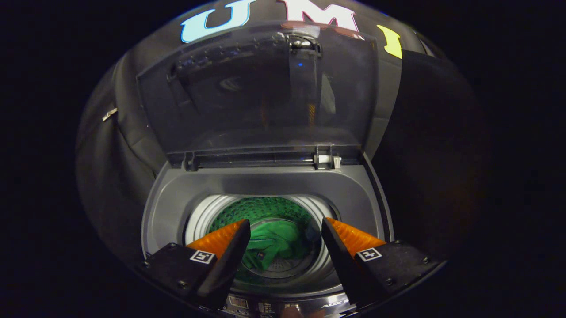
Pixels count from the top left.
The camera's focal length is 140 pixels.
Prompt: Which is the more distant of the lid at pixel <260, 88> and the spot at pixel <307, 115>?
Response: The spot at pixel <307, 115>.

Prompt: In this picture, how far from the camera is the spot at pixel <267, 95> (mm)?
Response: 153 millimetres.

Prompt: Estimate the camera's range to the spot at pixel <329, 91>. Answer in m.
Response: 0.148 metres.

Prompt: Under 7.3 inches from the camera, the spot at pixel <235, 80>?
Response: Yes.

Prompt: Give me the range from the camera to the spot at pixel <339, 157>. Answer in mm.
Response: 200 millimetres.

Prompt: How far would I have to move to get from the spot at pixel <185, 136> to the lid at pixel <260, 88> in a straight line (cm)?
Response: 14.3 centimetres.

